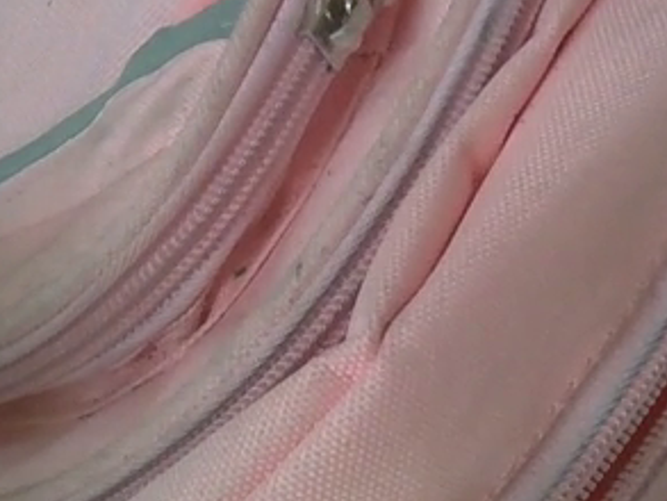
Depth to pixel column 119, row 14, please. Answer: 20.5cm, roughly.
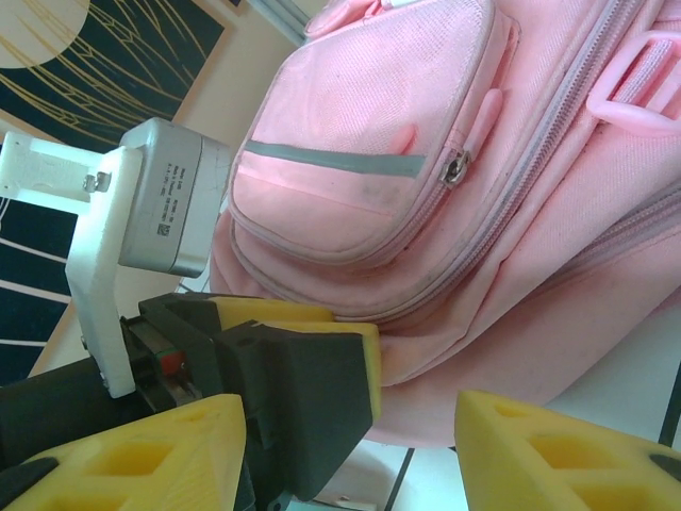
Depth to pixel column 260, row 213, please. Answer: 28.4cm, roughly.
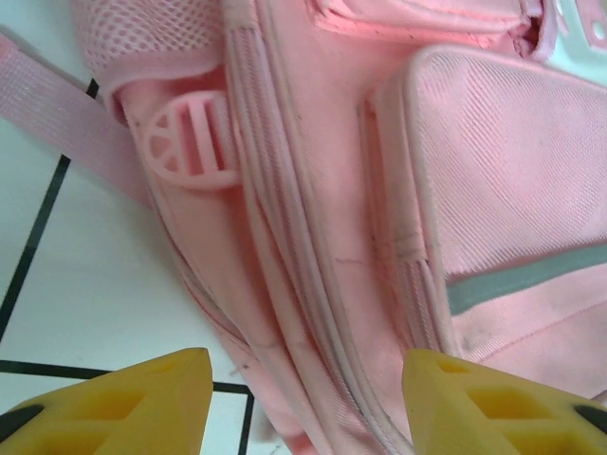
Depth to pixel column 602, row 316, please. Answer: 17.1cm, roughly.
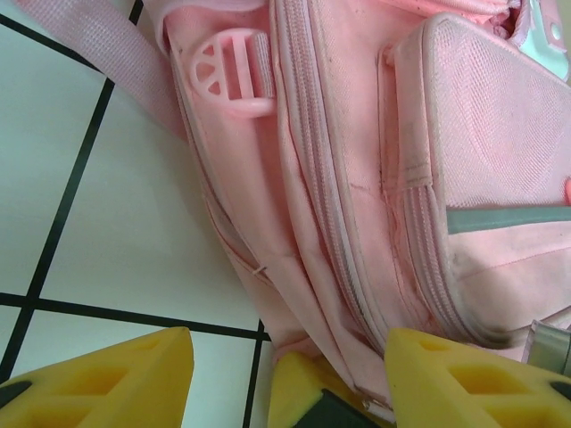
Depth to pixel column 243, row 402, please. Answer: 16.7cm, roughly.
